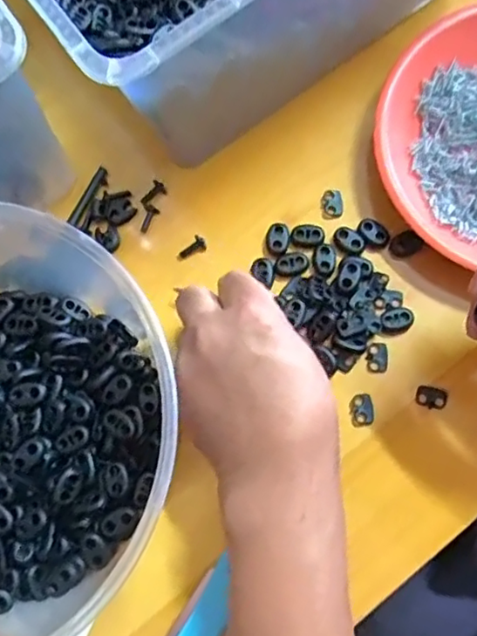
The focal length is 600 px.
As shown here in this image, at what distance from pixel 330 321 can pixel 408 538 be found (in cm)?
13.6

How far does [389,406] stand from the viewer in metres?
0.361

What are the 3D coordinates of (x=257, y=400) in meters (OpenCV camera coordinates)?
(0.009, 0.040, 0.289)

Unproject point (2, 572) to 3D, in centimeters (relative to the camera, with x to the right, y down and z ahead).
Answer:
(-12.9, 14.0, 34.0)

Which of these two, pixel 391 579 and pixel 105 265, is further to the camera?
pixel 391 579

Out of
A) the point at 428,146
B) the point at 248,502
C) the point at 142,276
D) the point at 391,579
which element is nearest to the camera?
the point at 248,502

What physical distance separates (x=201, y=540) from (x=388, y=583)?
0.111m

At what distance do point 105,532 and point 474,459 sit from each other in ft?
0.717

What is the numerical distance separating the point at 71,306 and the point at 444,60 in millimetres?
292

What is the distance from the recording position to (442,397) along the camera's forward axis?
360 millimetres

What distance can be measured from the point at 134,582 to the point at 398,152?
1.015 ft

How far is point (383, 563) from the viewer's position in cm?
34.2

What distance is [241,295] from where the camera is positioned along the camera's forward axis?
1.028 ft

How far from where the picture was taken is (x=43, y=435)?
1.191 feet

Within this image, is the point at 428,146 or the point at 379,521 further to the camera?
the point at 428,146

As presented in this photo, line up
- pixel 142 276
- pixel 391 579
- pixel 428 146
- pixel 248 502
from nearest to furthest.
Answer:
pixel 248 502 → pixel 391 579 → pixel 428 146 → pixel 142 276

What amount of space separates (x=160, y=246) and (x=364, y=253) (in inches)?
8.04

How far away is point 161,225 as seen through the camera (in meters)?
0.536

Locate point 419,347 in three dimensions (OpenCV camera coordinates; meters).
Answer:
(0.112, 0.019, 0.368)

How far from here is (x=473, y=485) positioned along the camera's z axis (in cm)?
34.5

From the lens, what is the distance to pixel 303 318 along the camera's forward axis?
371 millimetres

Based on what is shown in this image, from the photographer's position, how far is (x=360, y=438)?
0.359 m

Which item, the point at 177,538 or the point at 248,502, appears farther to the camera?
the point at 177,538
